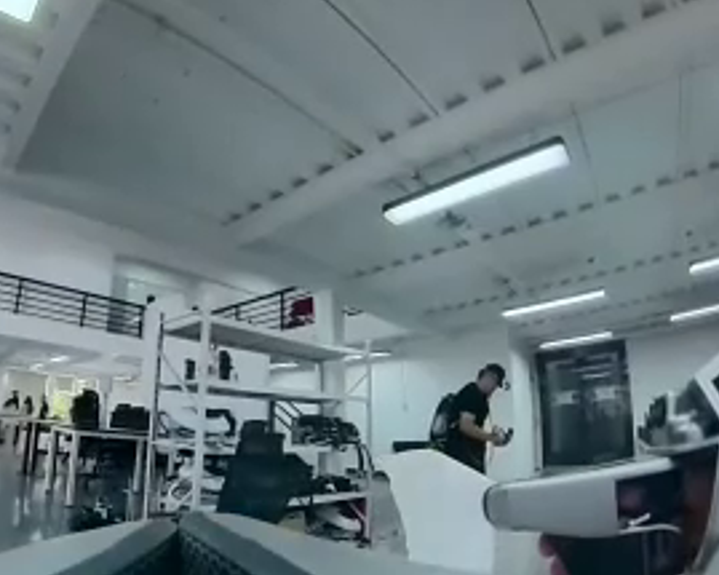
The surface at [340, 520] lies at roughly 3.27m from the camera.
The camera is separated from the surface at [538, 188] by 3.37m.
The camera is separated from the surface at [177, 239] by 2.95m.
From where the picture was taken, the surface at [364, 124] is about 2.48m away.
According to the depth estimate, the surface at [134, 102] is 1.92m from the camera.
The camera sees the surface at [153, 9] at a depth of 1.45m.
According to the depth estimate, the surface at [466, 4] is 1.79m from the camera.
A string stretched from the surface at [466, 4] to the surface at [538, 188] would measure 1.86m.
